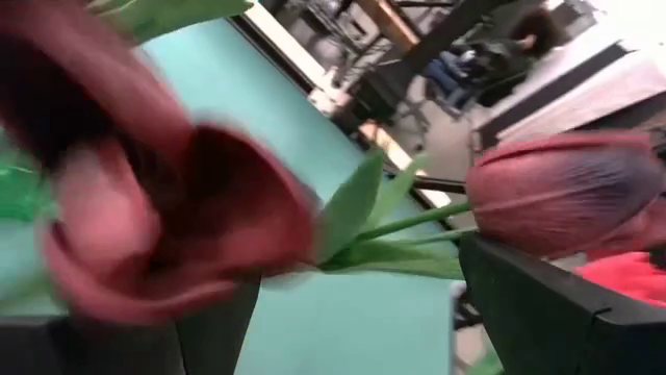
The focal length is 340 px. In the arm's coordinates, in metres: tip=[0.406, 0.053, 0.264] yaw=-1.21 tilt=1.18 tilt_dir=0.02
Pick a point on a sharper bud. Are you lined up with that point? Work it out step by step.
Sharper bud: pixel (567, 193)
Where the gripper would land, going straight down: below the picture
Gap right in the picture ≈ 0.025 m
Gap up in the picture ≈ 0.001 m
Picture right, in the arm's axes = (cos(yaw), sin(yaw)) = (cos(-1.21), sin(-1.21)) = (0.353, -0.936)
Picture up, in the arm's axes = (-sin(yaw), cos(yaw)) = (0.936, 0.353)
Move = gap right * picture right + gap up * picture up = 0.025 * (0.353, -0.936) + 0.001 * (0.936, 0.353) = (0.010, -0.023) m
Target = tip + move = (0.406, 0.053) + (0.010, -0.023) = (0.416, 0.030) m
Distance to move = sqrt(0.010^2 + (-0.023)^2) = 0.025 m
Lined up (within 0.02 m)? 0.025 >= 0.02, so no
